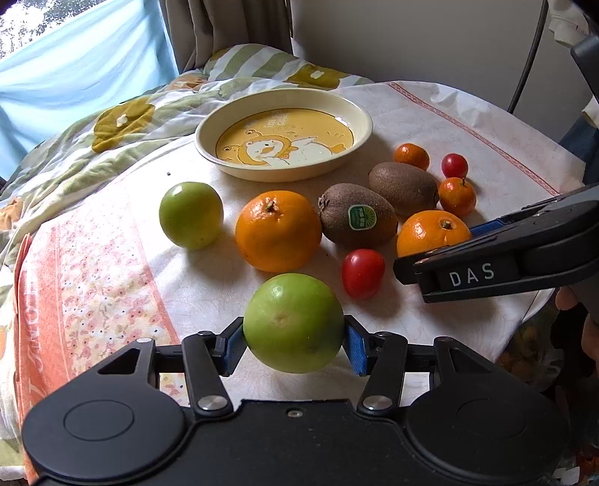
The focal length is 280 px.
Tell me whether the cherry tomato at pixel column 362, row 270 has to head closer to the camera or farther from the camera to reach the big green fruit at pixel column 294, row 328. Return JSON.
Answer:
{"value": "closer"}
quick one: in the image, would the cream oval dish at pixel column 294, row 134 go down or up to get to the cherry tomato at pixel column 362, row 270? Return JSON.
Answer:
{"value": "down"}
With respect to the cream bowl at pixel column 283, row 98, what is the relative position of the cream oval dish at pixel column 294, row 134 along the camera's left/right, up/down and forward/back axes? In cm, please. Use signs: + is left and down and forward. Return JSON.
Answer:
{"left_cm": -1, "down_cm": 7, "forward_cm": -3}
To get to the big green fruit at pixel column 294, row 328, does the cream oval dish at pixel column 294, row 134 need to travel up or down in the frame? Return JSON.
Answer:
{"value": "down"}
